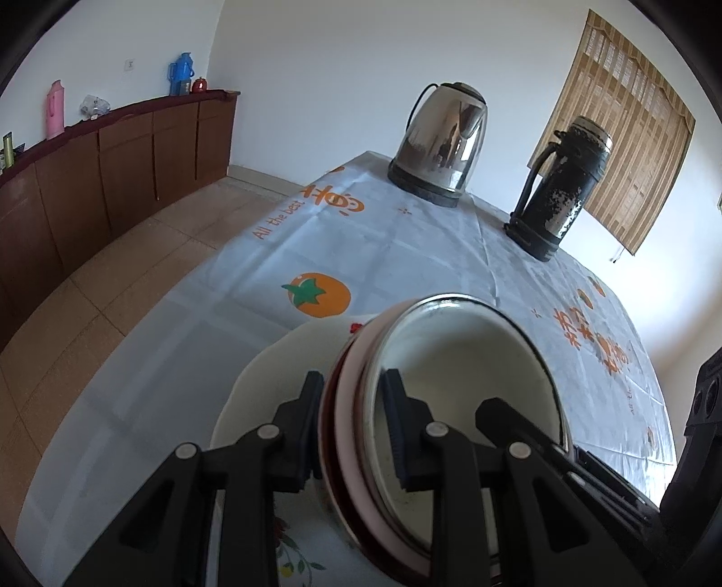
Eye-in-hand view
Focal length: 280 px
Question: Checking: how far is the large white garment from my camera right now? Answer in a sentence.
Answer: I don't see a large white garment.

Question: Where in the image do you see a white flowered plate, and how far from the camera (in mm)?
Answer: (271, 384), 122 mm

